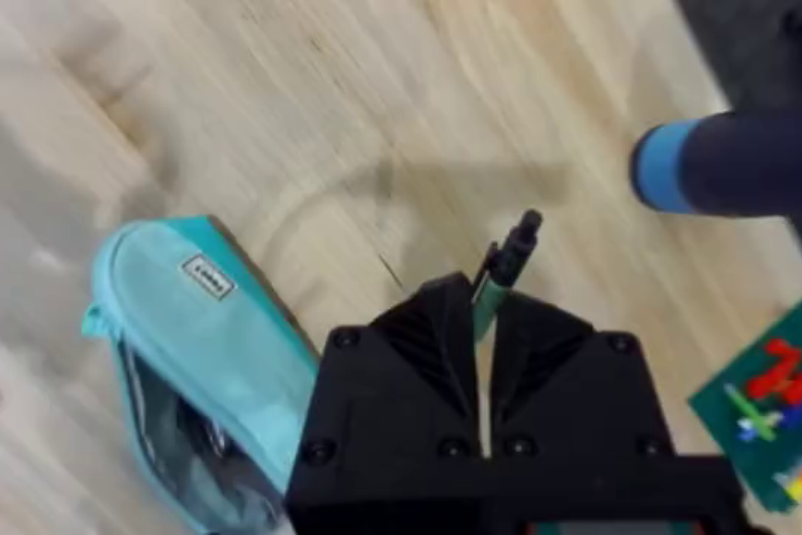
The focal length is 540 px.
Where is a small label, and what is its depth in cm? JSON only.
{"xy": [201, 269], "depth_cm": 36.6}
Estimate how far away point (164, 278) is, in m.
0.346
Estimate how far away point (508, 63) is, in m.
0.447
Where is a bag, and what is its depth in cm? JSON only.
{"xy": [214, 358], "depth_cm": 34.9}
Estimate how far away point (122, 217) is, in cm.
39.5
